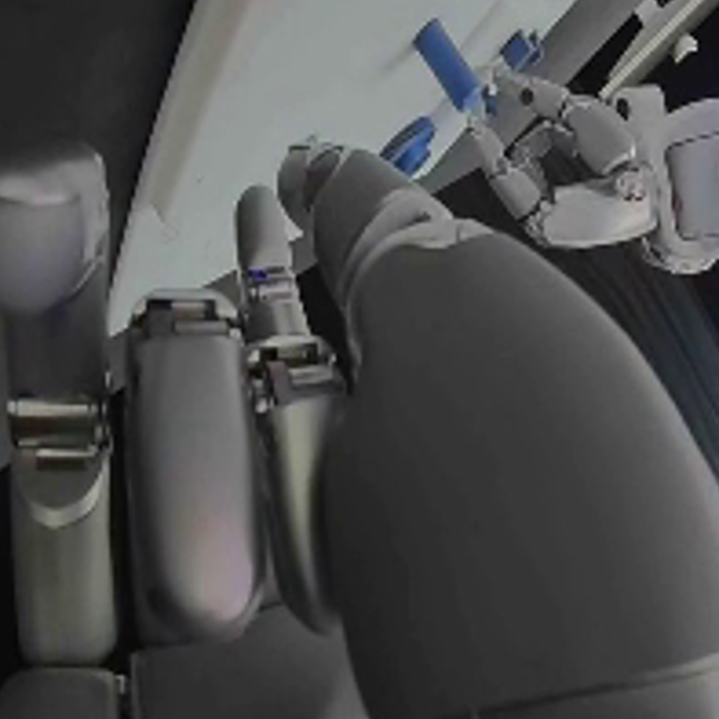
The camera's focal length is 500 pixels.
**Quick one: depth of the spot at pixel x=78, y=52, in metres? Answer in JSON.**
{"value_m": 0.115}

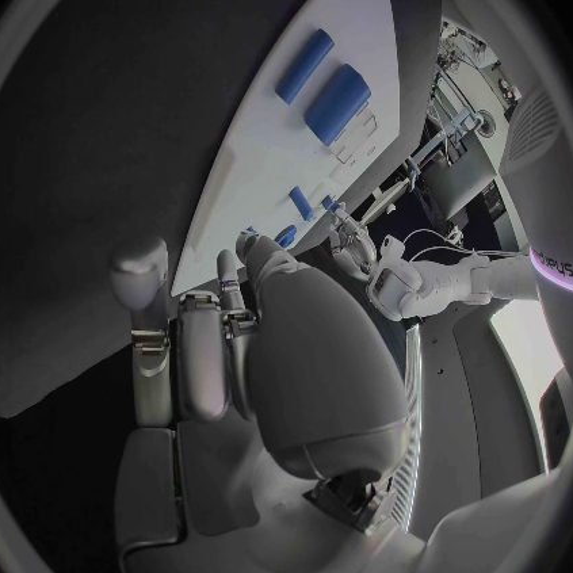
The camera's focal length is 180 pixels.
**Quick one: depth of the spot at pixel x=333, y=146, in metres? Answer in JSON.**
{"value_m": 0.196}

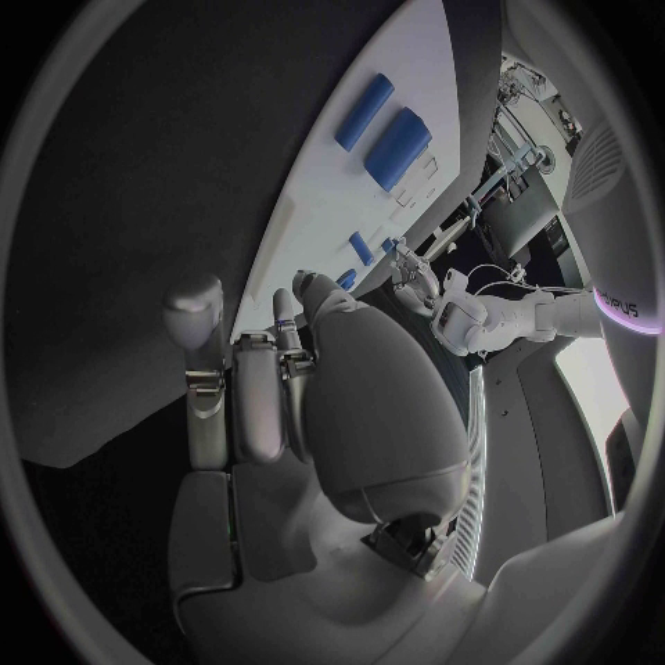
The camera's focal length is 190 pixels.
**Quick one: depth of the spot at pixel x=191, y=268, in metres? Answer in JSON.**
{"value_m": 0.122}

